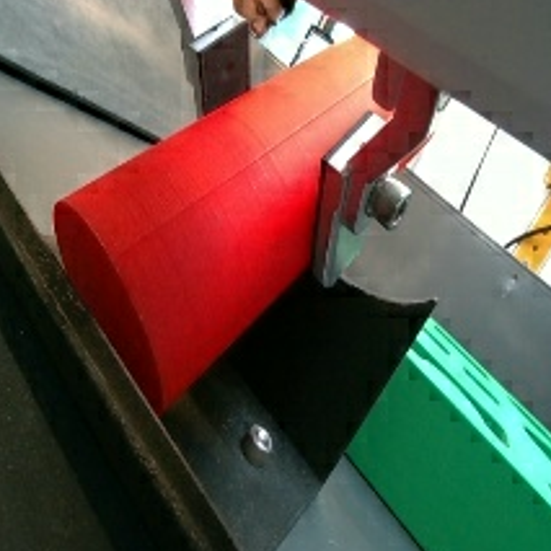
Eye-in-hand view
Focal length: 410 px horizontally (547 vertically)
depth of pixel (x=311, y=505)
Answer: about 15.7 centimeters
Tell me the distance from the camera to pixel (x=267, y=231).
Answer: about 11.1 centimeters
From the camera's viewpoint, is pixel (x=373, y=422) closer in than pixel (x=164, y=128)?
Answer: yes
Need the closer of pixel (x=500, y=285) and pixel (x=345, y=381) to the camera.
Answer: pixel (x=345, y=381)
